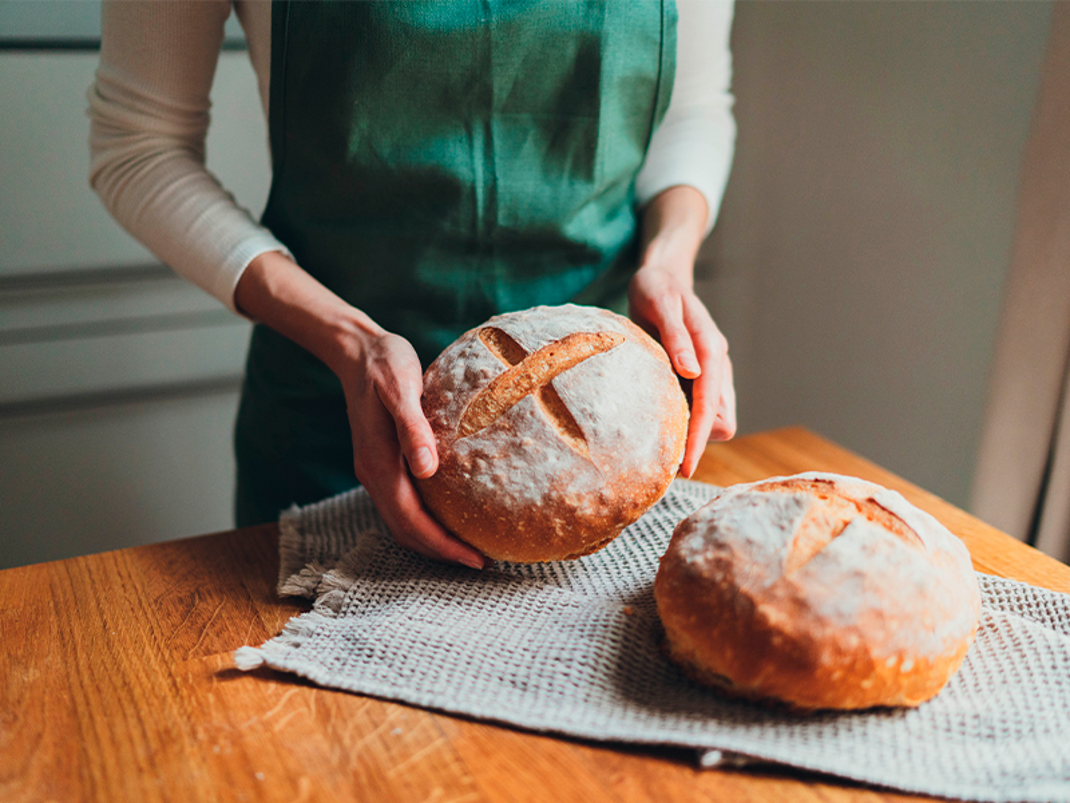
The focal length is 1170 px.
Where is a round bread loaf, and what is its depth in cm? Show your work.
Location: (817, 596)
Edges: (657, 580), (978, 609)
Size in the image = sqrt((978 - 657)^2 + (609 - 580)^2) = 322 px
True size ≈ 20.5 cm
Depth = focal length * true size / size in the image = 1170 * 20.5 / 322 = 74.5 cm
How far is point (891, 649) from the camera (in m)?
0.724
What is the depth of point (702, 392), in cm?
93.3
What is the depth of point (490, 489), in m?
0.829
